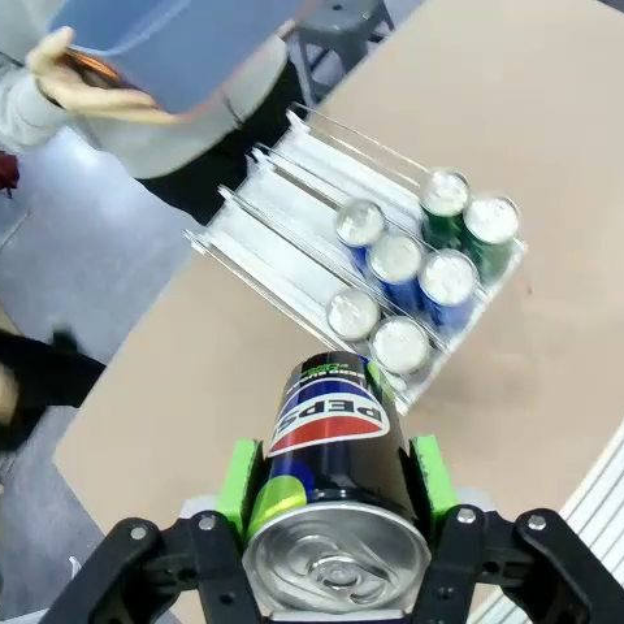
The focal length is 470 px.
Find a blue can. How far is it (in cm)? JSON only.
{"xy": [447, 280], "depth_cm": 41.0}
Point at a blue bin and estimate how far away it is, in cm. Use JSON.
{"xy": [176, 48], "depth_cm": 30.7}
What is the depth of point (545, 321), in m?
0.516
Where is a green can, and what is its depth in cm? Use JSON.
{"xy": [490, 217], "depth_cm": 41.5}
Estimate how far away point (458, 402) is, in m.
0.519
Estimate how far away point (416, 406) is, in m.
0.529
